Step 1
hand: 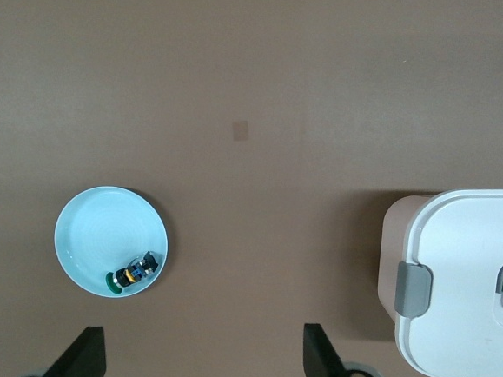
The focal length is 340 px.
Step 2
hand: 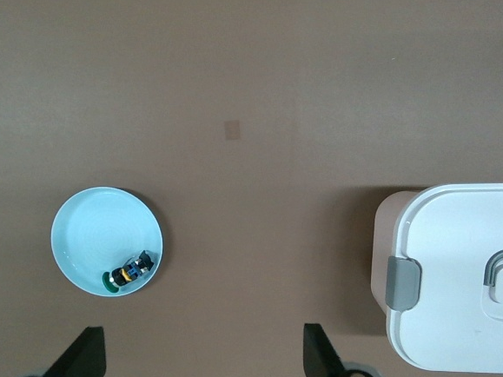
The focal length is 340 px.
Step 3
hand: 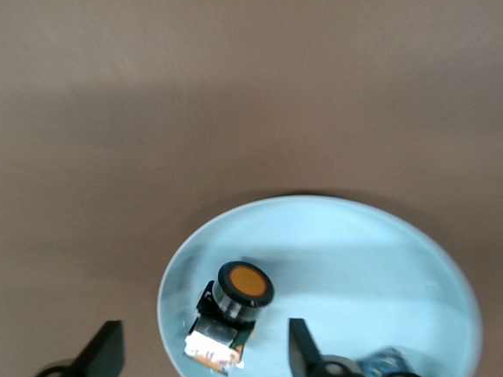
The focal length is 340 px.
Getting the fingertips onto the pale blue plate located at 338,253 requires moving 76 mm right, 30 mm up and 40 mm forward.
